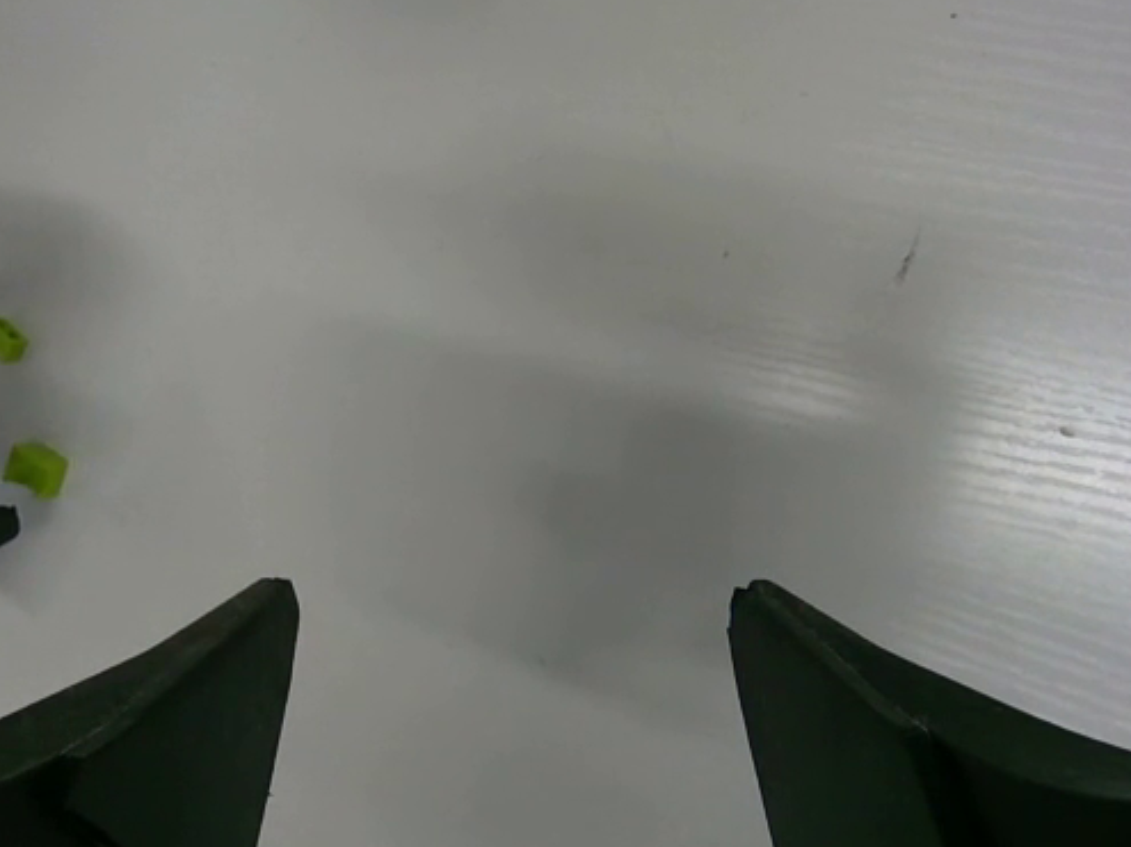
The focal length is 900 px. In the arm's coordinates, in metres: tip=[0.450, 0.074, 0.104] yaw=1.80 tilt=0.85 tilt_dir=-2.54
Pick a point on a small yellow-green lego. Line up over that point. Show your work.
Small yellow-green lego: pixel (33, 466)
Where the gripper would land: (670, 512)
Offset right in the picture: about -0.239 m
Offset up in the picture: about 0.007 m
Picture right, in the arm's axes = (cos(yaw), sin(yaw)) = (cos(1.80), sin(1.80)) = (-0.227, 0.974)
Picture up, in the arm's axes = (-sin(yaw), cos(yaw)) = (-0.974, -0.227)
Move = offset right * picture right + offset up * picture up = -0.239 * (-0.227, 0.974) + 0.007 * (-0.974, -0.227) = (0.047, -0.234) m
Goal = tip + move = (0.450, 0.074) + (0.047, -0.234) = (0.497, -0.160) m
Distance to move = sqrt(0.047^2 + (-0.234)^2) = 0.239 m
Lined up to begin with (within 0.02 m)? 0.239 >= 0.02, so no
